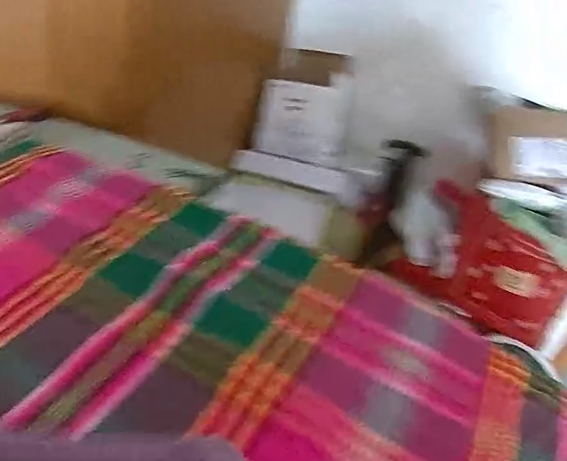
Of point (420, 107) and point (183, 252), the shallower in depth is point (183, 252).
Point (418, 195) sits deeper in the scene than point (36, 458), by 37.7 inches.
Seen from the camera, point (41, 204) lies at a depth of 13.1 inches.
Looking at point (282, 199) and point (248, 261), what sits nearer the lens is point (248, 261).
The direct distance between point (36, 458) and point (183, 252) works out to 6.9 inches.
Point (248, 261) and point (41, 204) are 6.6 inches apart.
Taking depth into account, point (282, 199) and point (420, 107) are 16.1 inches apart.
